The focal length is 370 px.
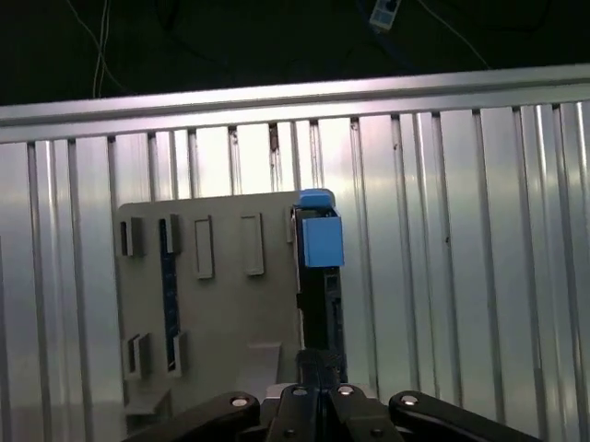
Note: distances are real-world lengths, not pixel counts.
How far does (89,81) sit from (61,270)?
110.2cm

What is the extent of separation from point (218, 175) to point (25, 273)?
213 millimetres

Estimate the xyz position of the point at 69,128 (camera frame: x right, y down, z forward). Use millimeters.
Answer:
(-220, -96, 358)

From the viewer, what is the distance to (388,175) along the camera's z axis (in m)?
0.357

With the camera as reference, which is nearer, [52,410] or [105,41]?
[52,410]

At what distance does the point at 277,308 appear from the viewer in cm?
34.4

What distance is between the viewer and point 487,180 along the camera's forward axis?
356mm

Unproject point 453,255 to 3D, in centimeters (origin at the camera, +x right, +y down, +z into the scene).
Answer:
(15.6, 2.9, 35.4)

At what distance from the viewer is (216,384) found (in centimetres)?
34.5

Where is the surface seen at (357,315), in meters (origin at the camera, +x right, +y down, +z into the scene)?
(0.062, 0.087, 0.352)

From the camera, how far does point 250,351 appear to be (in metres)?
0.343

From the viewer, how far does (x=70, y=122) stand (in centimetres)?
36.5

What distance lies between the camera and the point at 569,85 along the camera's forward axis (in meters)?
0.360

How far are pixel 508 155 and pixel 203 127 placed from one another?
301 mm

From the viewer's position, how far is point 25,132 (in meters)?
0.358

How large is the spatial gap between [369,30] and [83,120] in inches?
42.74

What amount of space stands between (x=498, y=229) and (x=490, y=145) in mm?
84

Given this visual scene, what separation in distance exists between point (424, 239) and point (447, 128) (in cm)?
11.2

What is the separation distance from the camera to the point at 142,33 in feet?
3.964

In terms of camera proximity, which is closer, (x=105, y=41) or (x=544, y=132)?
(x=544, y=132)

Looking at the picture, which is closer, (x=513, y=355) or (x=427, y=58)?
(x=513, y=355)
